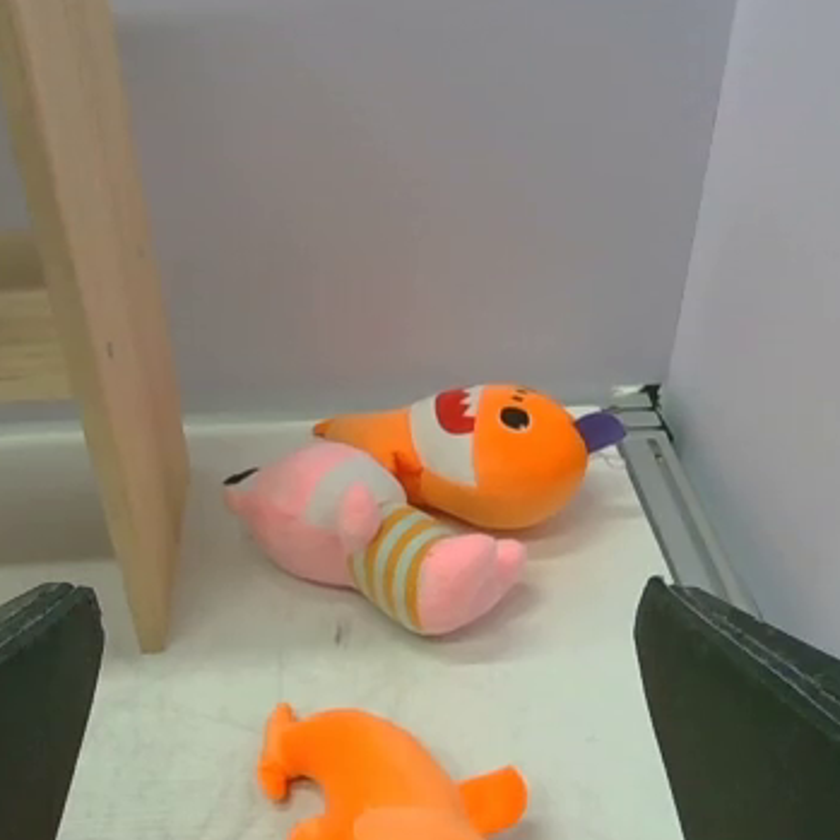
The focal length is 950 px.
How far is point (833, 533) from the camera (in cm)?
58.3
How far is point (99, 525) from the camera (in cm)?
72.4
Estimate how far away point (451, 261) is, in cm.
78.3
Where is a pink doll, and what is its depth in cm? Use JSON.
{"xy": [321, 509], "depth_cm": 61.2}
